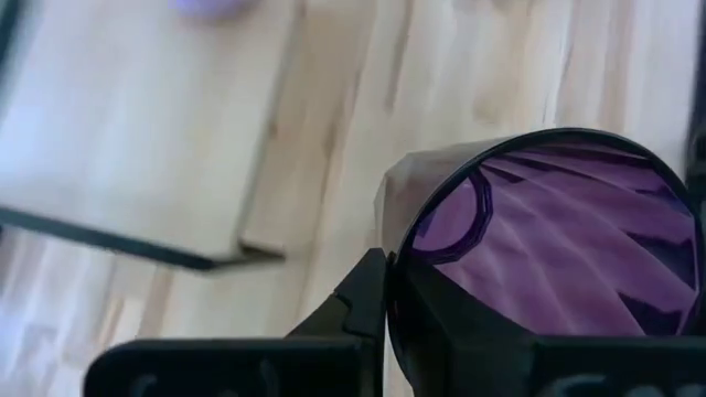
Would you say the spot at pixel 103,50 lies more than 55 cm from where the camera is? No
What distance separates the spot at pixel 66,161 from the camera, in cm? About 25.6 cm
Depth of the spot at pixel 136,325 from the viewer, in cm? About 37.9 cm
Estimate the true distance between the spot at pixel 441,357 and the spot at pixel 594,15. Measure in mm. About 520 mm
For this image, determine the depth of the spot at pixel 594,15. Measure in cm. About 42.7 cm
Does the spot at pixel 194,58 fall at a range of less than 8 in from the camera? No
